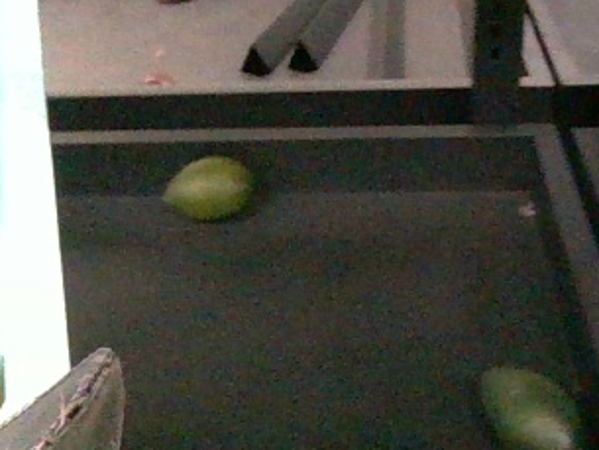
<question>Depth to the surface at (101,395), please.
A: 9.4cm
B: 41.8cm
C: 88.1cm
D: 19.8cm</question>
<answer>A</answer>
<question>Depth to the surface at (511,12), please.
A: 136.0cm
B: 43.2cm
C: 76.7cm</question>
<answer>C</answer>
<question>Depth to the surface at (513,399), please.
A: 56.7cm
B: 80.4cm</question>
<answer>A</answer>
